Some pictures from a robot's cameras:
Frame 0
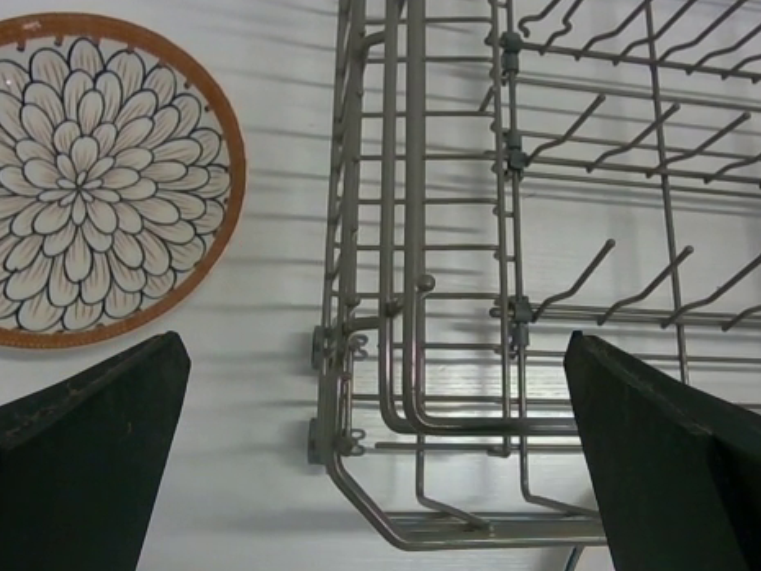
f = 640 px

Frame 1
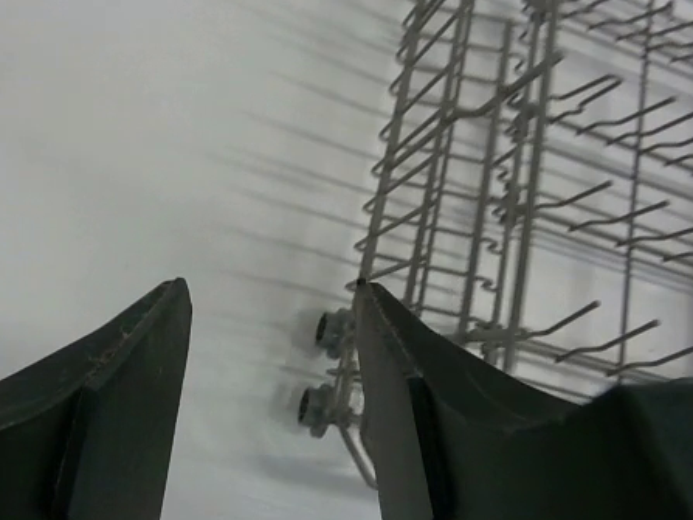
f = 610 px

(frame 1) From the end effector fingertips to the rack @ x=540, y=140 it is 0.15 m.
